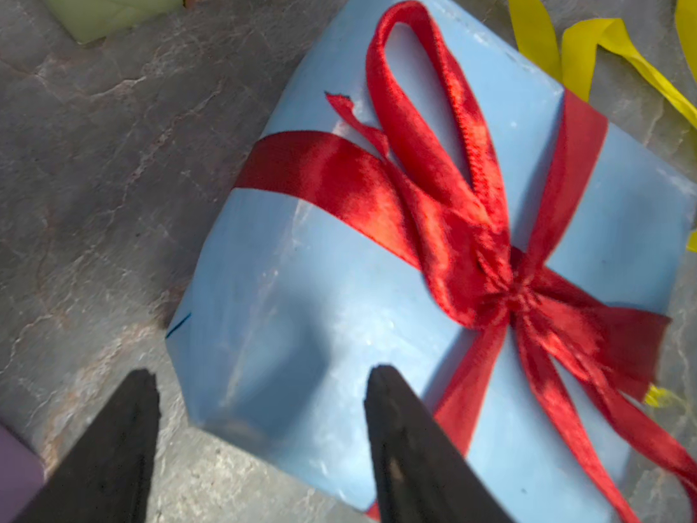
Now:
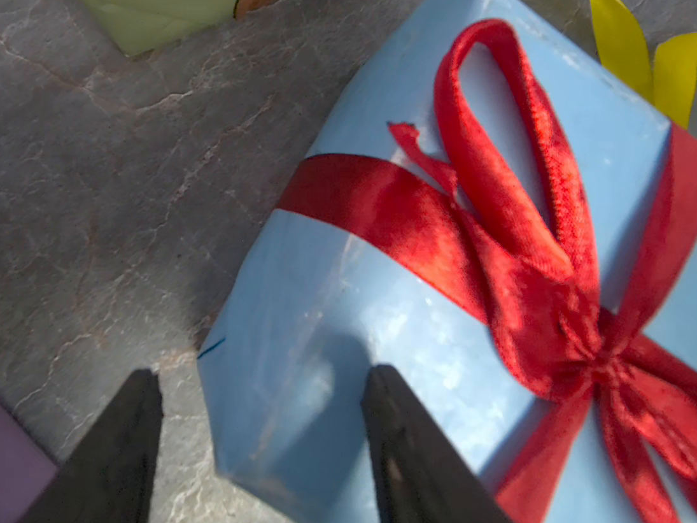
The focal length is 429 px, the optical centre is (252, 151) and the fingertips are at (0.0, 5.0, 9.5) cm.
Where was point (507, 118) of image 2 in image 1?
[429, 88]
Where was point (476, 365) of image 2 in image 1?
[414, 306]
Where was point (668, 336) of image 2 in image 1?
[565, 266]
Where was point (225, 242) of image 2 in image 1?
[181, 220]
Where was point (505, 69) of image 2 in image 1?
[425, 45]
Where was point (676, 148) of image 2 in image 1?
[568, 110]
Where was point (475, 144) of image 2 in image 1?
[401, 109]
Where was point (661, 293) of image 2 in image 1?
[559, 231]
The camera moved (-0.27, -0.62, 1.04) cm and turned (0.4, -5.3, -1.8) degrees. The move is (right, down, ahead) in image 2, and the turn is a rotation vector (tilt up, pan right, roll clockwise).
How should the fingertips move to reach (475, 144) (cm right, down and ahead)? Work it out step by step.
In image 1: (401, 109)
Lens distortion: small
With the camera's turn undone = (401, 109) rotated by (-0.4, 5.3, 1.8) degrees = (448, 116)
Shift in y = 116 − 144 = -28 px
Pixels from centre = 116 − 151 = -35 px
Depth = (focal length × move down − pixels from centre × move ahead) / shift = (429 × (-0.62) − (-35) × 1.04) / (-28) = (-265.98 − (-36.4)) / (-28) = -229.58 / (-28) = 8.2 cm
Right of the camera = (x − centre x) × depth / focal length = (475 − 252) × 8.2 / 429 = 4.3 cm
Down from the camera = (y − centre y) × depth / focal length = (144 − 151) × 8.2 / 429 = -0.1 cm
From the fingertips = (right, down, depth) − fingertips = (4.3, -0.1, 8.2) − (0.0, 5.0, 9.5) = (4.3, -5.1, -1.3) cm
Is that point where the fingertips would close? no
